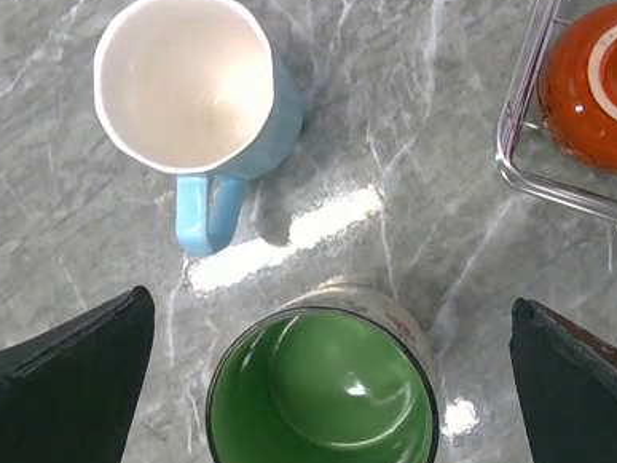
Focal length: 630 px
i need the depth for the point at [279, 398] 14.4 in
Give me the range from the camera to the point at [220, 348]. 15.3 in
What distance is the point at [391, 269] from the camera at? 14.6 in
How far away from the viewer does the point at [279, 96] sit? 11.3 in
